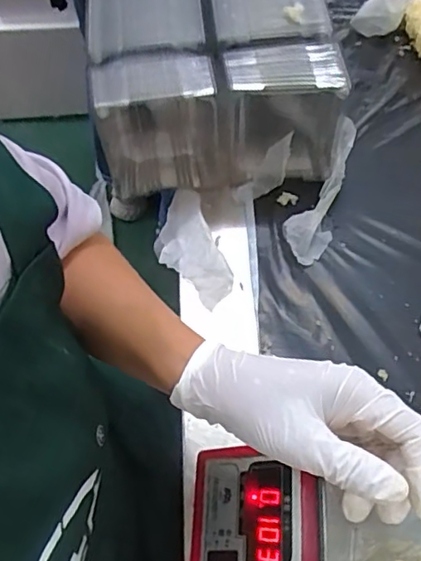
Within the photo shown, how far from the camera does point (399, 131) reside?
67.8 centimetres

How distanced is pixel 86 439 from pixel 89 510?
0.040 meters

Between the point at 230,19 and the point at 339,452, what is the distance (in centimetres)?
44.9

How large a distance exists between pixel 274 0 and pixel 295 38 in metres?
0.063

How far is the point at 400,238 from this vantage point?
0.586 meters

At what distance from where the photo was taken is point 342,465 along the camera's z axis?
0.885ft

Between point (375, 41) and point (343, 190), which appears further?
point (375, 41)

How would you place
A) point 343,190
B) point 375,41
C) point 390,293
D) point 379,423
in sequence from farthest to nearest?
point 375,41
point 343,190
point 390,293
point 379,423

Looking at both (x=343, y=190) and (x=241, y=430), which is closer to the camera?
(x=241, y=430)

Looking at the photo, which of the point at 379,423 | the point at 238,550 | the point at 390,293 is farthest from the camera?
the point at 390,293

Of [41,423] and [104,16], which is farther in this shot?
[104,16]

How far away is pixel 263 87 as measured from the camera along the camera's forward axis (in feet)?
1.682

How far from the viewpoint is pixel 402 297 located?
54.5 cm

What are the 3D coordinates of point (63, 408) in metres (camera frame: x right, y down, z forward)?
(-0.080, 0.070, 0.309)

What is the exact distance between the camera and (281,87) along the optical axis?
20.28 inches

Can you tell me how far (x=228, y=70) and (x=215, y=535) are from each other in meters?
0.395

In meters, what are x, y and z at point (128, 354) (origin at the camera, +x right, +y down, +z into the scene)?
(-0.050, 0.046, 0.348)

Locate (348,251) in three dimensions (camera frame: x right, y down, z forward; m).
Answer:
(0.142, -0.029, 0.576)

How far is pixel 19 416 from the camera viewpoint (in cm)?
27.8

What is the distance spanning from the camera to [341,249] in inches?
22.74

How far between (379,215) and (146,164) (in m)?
0.261

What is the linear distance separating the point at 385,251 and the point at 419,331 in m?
0.100

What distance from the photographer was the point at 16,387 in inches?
10.97
